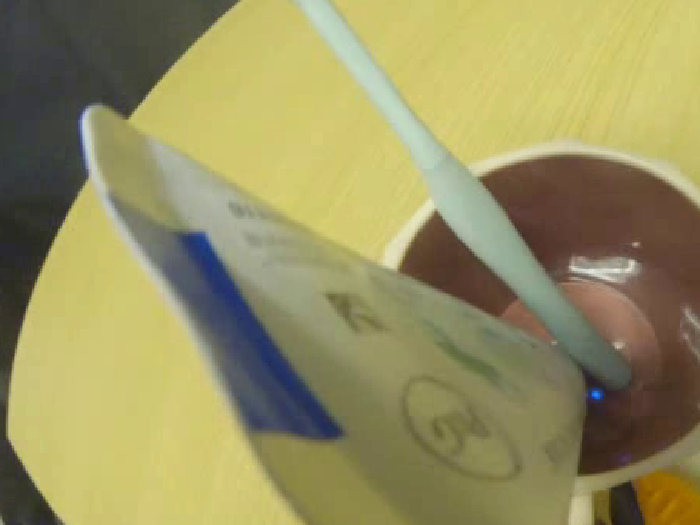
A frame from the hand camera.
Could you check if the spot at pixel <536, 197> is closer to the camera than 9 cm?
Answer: No.
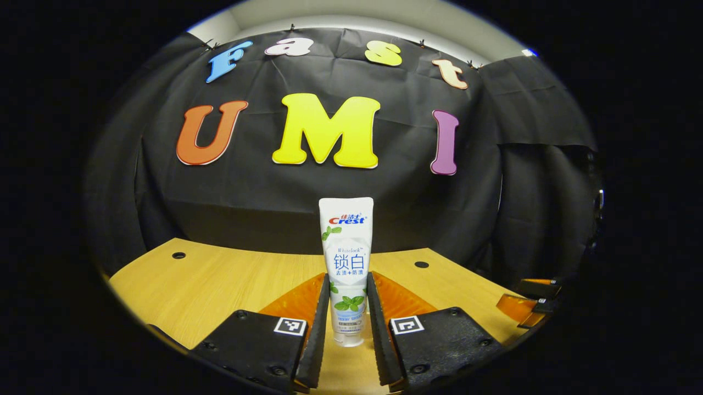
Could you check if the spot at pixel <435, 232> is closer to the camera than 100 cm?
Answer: Yes.
